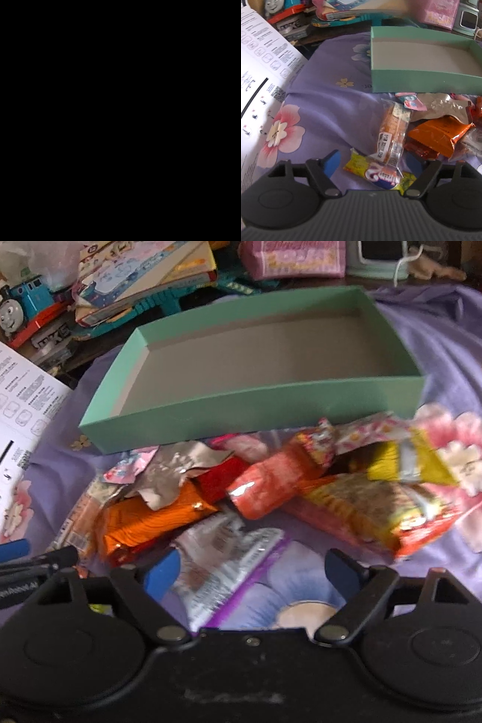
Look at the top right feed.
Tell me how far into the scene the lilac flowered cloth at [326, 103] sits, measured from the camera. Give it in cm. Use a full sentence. The z-distance from the camera to the lilac flowered cloth at [326, 103] is 26.0 cm.
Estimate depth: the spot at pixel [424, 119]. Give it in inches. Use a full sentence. From the lens, the spot at pixel [424, 119] is about 8.2 in away.
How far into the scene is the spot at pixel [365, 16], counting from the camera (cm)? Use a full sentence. Looking through the camera, the spot at pixel [365, 16] is about 40.2 cm away.
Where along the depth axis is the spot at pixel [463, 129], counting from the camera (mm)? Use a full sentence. The distance between the lens and the spot at pixel [463, 129] is 161 mm.
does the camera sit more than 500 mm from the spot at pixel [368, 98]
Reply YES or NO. NO.
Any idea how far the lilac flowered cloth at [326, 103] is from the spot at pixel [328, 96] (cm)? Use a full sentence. The distance separating the lilac flowered cloth at [326, 103] and the spot at pixel [328, 96] is roughly 1.8 cm.
